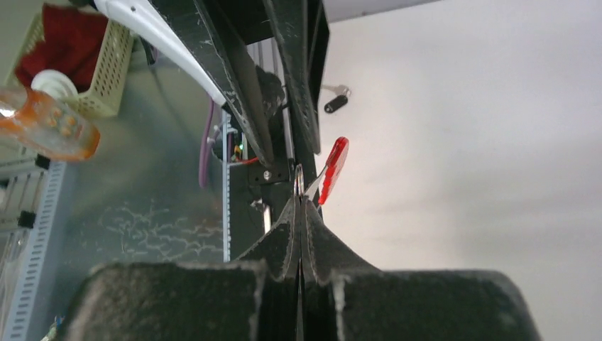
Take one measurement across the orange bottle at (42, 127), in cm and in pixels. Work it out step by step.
Physical size ≈ 9.6 cm
Endpoints: (32, 148), (57, 101)
Size in the image = √((57 - 32)² + (148 - 101)²) = 53 px
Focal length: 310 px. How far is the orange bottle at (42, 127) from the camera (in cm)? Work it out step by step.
Depth = focal length × physical size / size in the image = 310 × 9.6 / 53 = 56.2 cm
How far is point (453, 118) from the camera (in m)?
0.52
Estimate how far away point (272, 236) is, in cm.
9.6
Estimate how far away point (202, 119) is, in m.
0.60
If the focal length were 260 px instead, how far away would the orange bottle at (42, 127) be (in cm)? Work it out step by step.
Depth = focal length × physical size / size in the image = 260 × 9.6 / 53 = 47.1 cm
